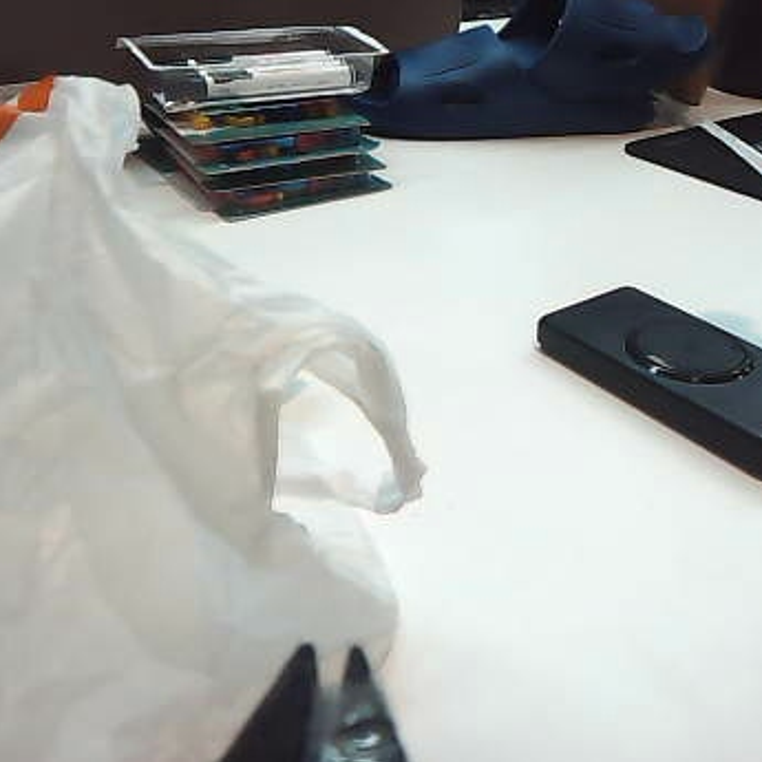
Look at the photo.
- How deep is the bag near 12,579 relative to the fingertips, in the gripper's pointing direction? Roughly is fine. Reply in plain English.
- About 12 cm.
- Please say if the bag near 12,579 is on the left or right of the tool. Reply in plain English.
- Hmm, left.
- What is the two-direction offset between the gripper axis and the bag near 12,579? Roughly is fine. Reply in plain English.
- Go 9 cm to the left and 10 cm down.
